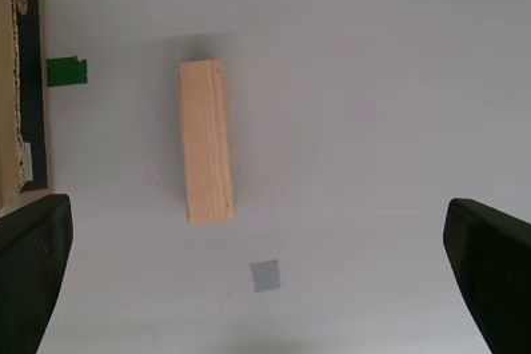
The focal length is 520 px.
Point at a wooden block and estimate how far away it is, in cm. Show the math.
Position in the image: (210, 201)
Edges: (200, 62), (211, 221)
Apparent size = sqrt((211 - 200)^2 + (221 - 62)^2) = 159 px
Real size: about 12.3 cm
Depth = focal length * real size / apparent size = 520 * 12.3 / 159 = 40.2 cm
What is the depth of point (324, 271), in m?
0.452
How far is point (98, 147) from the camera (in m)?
0.465
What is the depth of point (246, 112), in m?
0.464
